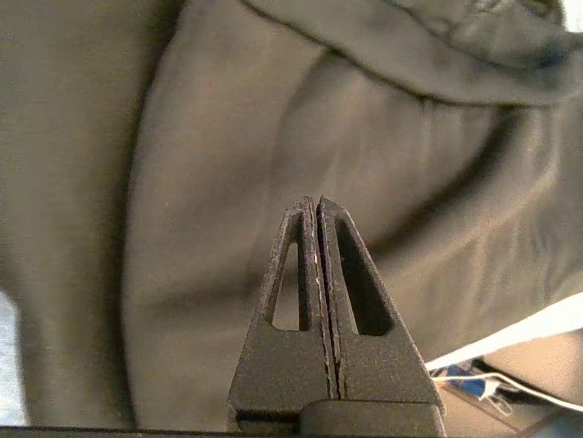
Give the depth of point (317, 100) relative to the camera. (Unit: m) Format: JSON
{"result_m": 0.214}
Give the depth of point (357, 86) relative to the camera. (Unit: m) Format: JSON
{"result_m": 0.228}
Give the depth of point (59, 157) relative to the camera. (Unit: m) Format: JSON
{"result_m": 0.143}
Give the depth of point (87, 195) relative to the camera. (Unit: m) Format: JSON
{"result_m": 0.151}
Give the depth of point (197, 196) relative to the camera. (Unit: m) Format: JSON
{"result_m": 0.180}
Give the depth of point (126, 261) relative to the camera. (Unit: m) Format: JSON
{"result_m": 0.162}
